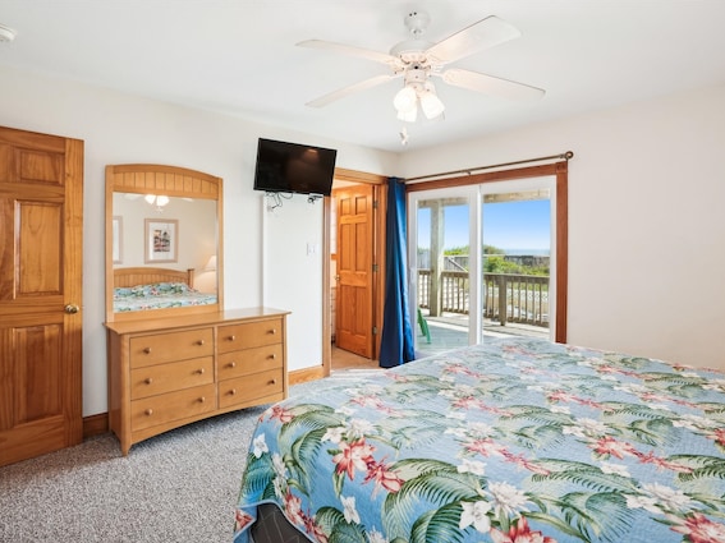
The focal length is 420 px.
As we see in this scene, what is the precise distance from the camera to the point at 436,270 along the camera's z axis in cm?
465

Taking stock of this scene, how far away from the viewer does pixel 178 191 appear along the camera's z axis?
3238 mm

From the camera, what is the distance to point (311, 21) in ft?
6.66

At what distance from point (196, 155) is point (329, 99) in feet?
5.14

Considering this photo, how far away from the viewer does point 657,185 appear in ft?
9.84

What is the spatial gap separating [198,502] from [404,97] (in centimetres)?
222

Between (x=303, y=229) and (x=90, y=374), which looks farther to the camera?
(x=303, y=229)

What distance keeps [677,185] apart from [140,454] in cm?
399

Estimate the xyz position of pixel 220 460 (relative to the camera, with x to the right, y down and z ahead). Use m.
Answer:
(-0.86, 1.15, 2.55)

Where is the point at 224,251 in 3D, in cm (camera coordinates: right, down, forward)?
(-115, -17, 350)

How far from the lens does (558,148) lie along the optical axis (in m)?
3.51

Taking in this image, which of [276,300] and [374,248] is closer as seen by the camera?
[276,300]

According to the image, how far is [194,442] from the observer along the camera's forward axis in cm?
278

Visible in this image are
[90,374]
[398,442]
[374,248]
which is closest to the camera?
[398,442]

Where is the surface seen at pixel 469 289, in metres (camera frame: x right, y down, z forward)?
(1.09, 0.18, 4.24)

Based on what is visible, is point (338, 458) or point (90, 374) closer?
point (338, 458)

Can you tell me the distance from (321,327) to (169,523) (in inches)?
95.5

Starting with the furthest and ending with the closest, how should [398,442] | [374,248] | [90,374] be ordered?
[374,248]
[90,374]
[398,442]

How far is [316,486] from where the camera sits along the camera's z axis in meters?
1.22

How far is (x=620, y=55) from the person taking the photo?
2.36 metres

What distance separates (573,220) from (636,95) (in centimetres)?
98

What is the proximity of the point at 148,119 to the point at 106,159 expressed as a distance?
16.9 inches

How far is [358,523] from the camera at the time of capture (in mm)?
1086
